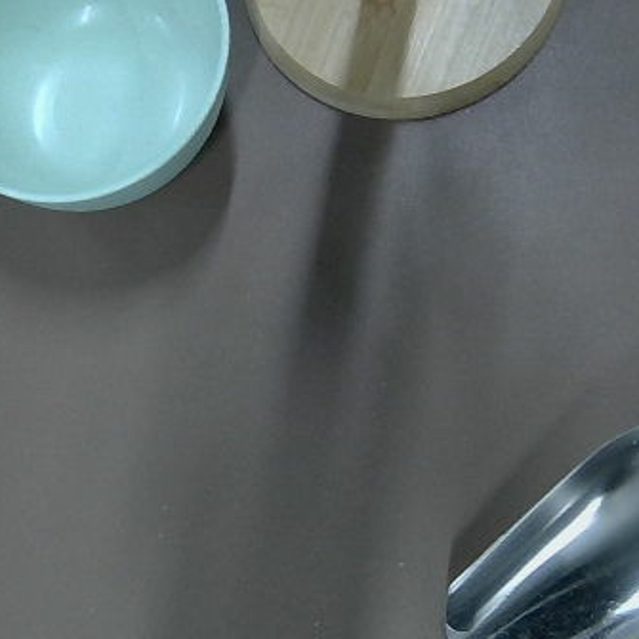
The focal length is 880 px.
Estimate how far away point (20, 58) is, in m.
0.406
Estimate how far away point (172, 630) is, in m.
0.380
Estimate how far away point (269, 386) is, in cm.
39.1
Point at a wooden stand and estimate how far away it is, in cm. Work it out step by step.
Location: (393, 27)
Endpoints: (254, 27), (550, 27)
Size in pixels = 550 − 254 = 296 px
Real size ≈ 13.3 cm
Depth = focal length × real size ÷ size in pixels = 880 × 13.3 ÷ 296 = 39.5 cm
